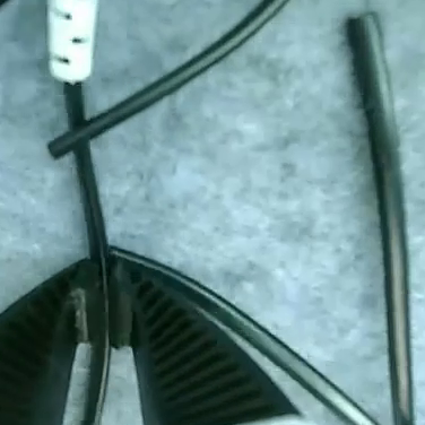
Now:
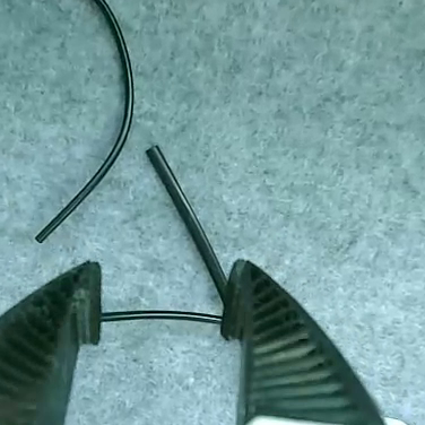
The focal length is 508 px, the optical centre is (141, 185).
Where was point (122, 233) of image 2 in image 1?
[252, 167]
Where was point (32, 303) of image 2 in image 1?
on the gripper
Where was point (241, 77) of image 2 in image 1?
out of view
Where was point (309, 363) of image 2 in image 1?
on the gripper
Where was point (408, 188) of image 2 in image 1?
out of view
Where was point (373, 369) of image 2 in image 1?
out of view
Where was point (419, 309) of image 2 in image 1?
out of view
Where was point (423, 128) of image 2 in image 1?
out of view
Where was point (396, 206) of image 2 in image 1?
out of view
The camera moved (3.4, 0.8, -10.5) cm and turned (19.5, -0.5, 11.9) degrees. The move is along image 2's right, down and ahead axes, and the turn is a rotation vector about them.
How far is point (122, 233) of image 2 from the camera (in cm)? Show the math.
Match in image 1: (252, 167)
Lens distortion: small
With the camera's turn undone = (252, 167) rotated by (-19.5, 0.5, -11.9) degrees = (273, 319)
Disparity in x = 273 - 122 = 151 px
Pixels from centre = 273 - 141 = 132 px
Depth = (focal length · move right - pixels from centre · move ahead) / disparity = (508 · 3.4 - 132 · (-10.5)) / 151 = (1727.2 - (-1386)) / 151 = 3113.2 / 151 = 20.6 cm
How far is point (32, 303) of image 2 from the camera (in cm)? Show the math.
Match in image 1: it moves with the camera, so can't triangulate
Depth by eye ≈ 11.1 cm
